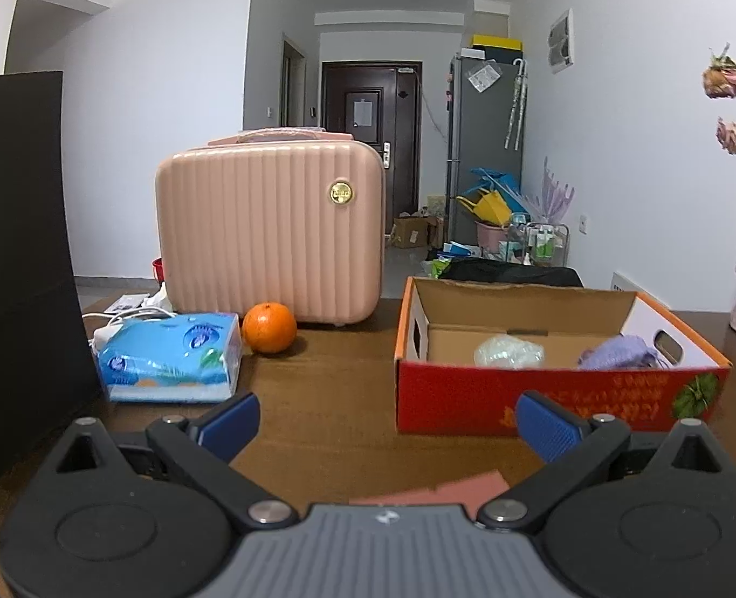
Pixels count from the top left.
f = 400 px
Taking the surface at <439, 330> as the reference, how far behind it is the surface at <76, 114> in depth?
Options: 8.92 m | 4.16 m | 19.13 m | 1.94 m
1.94 m
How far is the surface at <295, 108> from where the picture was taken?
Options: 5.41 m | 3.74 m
3.74 m
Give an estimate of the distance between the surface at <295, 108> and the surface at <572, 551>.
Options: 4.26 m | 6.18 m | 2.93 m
4.26 m
